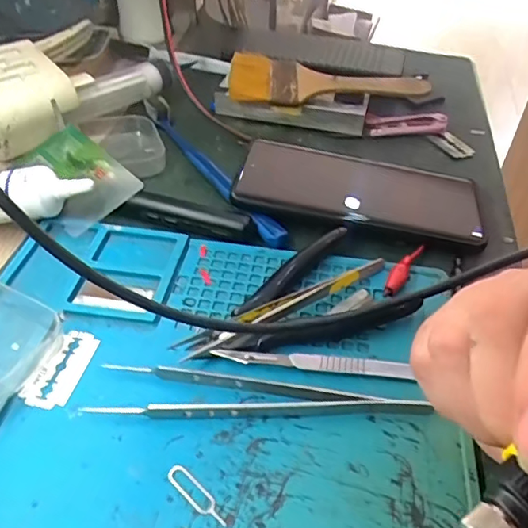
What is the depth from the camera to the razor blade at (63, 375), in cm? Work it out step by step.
Edge pixels: (93, 334), (35, 407)
Physical span across the view ≈ 4.4 cm
Span in pixels = √((93 − 35)² + (407 − 334)²) = 93 px
Focal length ≈ 530 px
Distance = focal length × physical span ÷ span in pixels = 530 × 4.4 ÷ 93 = 25.1 cm
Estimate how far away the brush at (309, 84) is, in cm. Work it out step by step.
Edge pixels: (229, 71), (430, 93)
Physical span across the view ≈ 16.6 cm
Span in pixels = √((430 − 229)² + (93 − 71)²) = 202 px
Distance = focal length × physical span ÷ span in pixels = 530 × 16.6 ÷ 202 = 43.6 cm
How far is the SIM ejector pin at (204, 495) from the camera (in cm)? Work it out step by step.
Edge pixels: (170, 468), (226, 526)
Physical span across the view ≈ 3.3 cm
Span in pixels = √((226 − 170)² + (526 − 468)²) = 81 px
Distance = focal length × physical span ÷ span in pixels = 530 × 3.3 ÷ 81 = 21.6 cm
